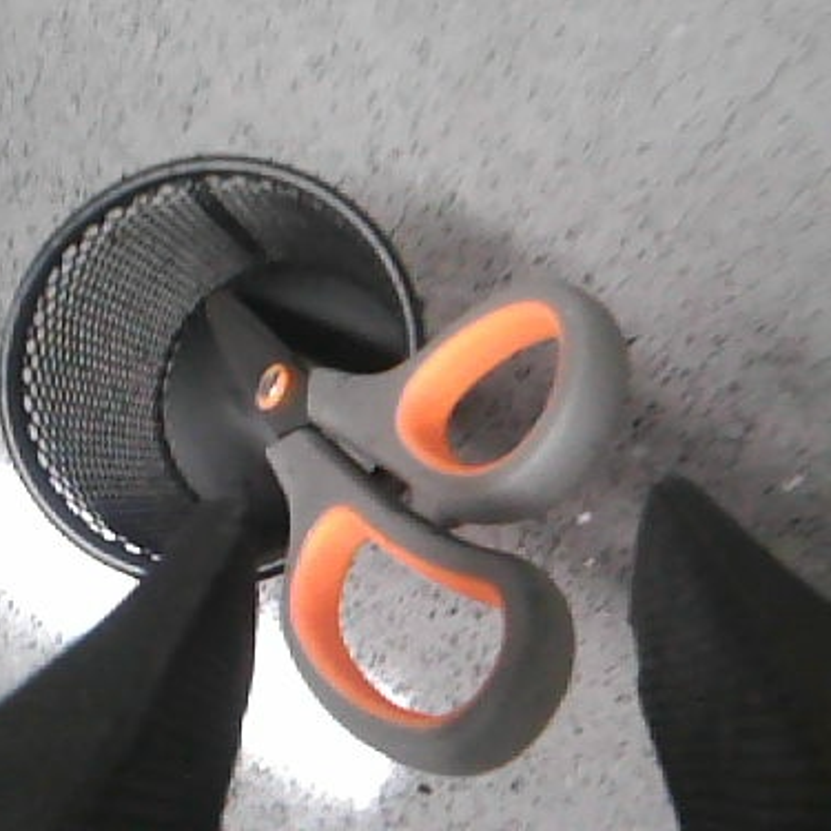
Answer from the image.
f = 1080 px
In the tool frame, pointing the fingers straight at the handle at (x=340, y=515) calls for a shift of 1.8 centimetres left and 3.0 centimetres down.
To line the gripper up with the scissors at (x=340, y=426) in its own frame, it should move 1.9 centimetres left and 2.3 centimetres down.
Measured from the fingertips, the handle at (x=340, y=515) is 6.7 centimetres away.
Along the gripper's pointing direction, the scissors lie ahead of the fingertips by 7.4 centimetres.
